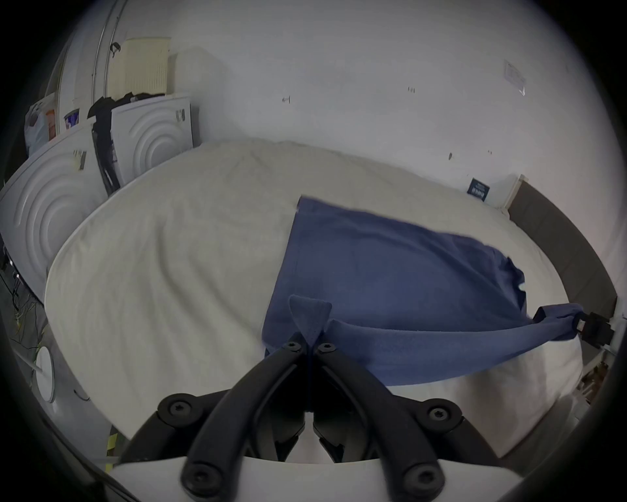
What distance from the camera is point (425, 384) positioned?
0.547 ft

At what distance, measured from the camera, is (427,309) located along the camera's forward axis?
0.23 m

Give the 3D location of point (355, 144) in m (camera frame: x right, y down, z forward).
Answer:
(0.234, -0.600, 0.909)

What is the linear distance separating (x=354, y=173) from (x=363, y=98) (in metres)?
0.53

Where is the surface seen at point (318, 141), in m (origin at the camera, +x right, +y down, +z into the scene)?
(0.025, -0.627, 0.936)

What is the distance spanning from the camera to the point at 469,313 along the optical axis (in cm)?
23.4

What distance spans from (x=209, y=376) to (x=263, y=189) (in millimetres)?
411

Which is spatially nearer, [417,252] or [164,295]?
[164,295]

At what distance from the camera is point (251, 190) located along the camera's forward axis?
42.7 cm

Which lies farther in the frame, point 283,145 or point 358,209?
point 283,145

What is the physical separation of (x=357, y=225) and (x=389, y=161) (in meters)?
0.83

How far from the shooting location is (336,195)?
46.6cm

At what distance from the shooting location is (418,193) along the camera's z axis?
60.2 centimetres

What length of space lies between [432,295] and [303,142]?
1020 millimetres

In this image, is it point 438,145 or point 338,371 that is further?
point 438,145

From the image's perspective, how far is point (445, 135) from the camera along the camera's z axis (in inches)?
29.10

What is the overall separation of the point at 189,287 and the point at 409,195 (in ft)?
2.15

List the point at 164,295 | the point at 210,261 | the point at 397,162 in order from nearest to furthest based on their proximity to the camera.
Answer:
the point at 164,295, the point at 210,261, the point at 397,162

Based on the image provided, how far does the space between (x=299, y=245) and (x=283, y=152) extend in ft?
1.95

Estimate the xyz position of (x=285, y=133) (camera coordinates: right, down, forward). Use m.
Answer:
(-0.161, -0.689, 0.931)

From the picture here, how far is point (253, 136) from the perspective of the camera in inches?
37.95

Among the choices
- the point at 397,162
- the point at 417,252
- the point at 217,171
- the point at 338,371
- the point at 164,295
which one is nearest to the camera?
the point at 338,371

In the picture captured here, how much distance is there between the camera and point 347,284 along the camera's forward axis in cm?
25.1
